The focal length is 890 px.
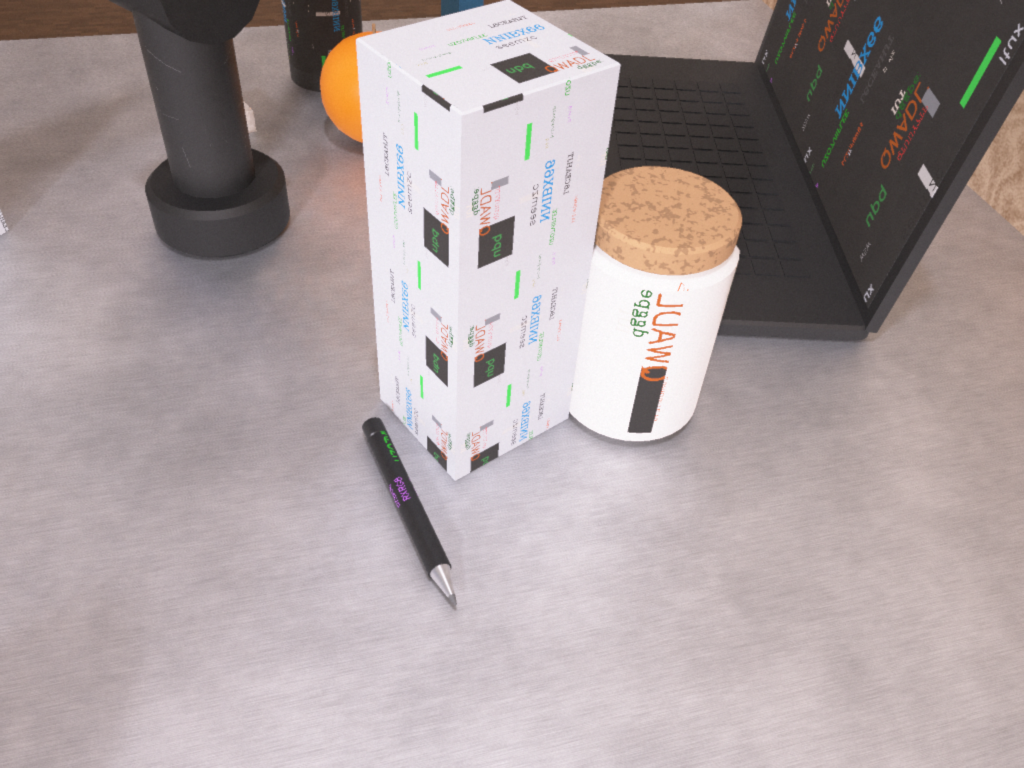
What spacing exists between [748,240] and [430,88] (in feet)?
1.088

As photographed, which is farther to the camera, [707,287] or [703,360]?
[703,360]

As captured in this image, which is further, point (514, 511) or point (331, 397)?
point (331, 397)

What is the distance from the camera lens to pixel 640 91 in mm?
733

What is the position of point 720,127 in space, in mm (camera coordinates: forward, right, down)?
(698, 163, -201)

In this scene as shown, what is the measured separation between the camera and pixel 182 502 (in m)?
0.432

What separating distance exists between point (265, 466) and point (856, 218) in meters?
0.389

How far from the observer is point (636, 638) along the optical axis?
393 mm

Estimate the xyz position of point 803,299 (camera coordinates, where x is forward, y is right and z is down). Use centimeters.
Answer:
(55.2, 18.0, -5.2)

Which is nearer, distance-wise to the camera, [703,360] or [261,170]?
[703,360]

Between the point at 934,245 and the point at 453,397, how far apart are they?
40.0cm

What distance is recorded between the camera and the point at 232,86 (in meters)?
0.519

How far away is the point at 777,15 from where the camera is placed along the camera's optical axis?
2.442 ft

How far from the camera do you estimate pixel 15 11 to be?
2495 mm

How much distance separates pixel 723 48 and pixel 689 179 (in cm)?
47.2

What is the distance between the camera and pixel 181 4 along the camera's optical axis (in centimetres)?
45.5

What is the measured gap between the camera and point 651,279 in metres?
0.398
